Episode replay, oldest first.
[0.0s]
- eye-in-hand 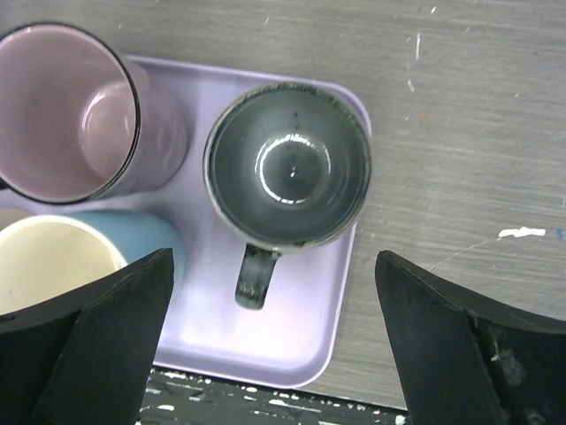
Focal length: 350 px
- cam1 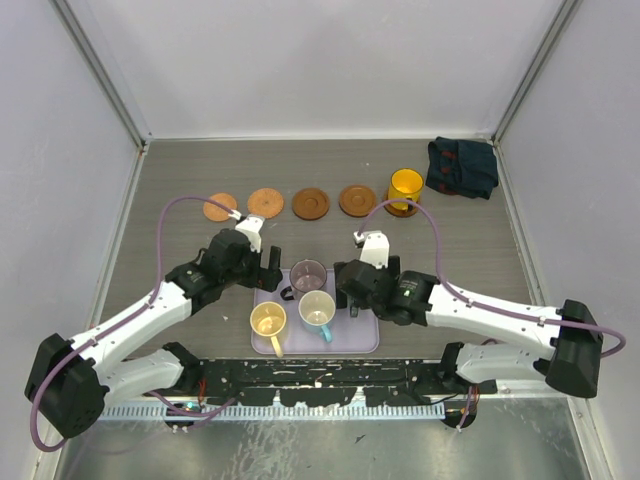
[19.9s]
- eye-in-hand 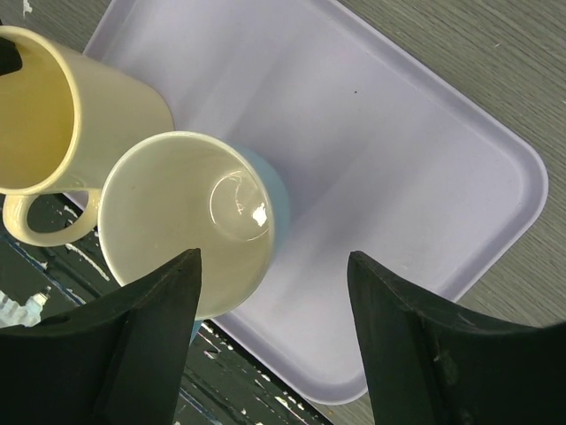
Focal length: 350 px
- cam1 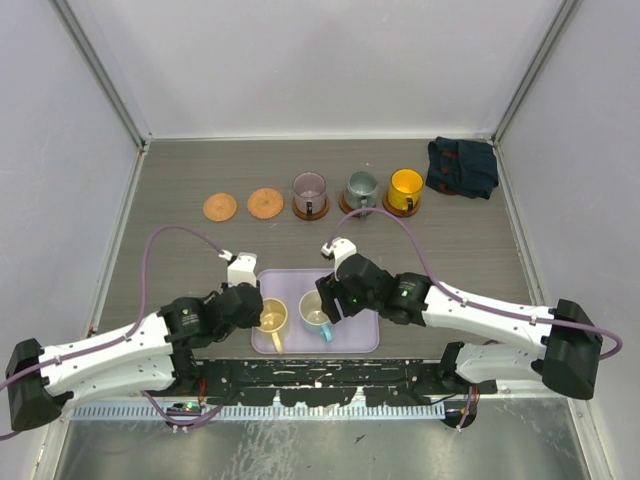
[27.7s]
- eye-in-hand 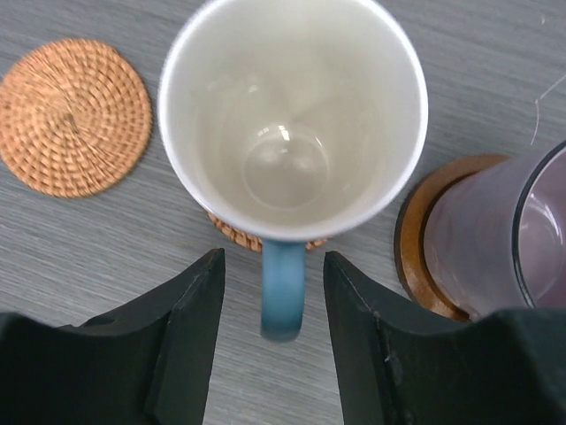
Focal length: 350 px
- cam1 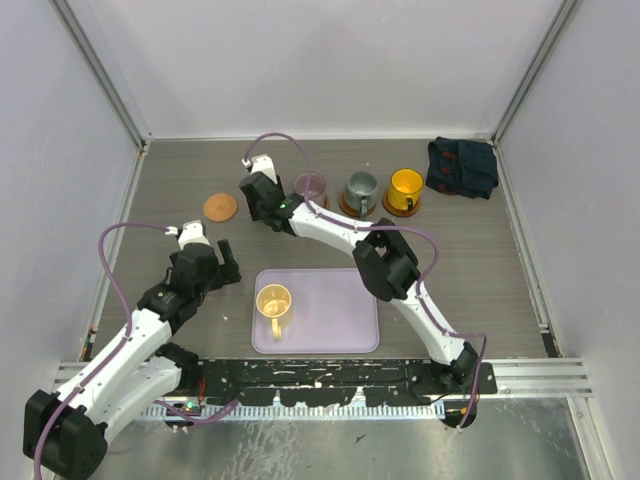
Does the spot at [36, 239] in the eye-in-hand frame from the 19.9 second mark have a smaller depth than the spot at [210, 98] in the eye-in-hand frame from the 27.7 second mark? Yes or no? no
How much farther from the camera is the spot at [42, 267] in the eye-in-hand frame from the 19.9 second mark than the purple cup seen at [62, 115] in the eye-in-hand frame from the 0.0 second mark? 6.6 centimetres
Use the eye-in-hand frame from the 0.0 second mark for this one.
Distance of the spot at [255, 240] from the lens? 16.7 centimetres
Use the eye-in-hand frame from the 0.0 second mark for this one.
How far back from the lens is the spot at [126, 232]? 17.6 centimetres
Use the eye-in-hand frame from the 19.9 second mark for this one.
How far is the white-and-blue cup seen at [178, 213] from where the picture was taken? 21.0 centimetres
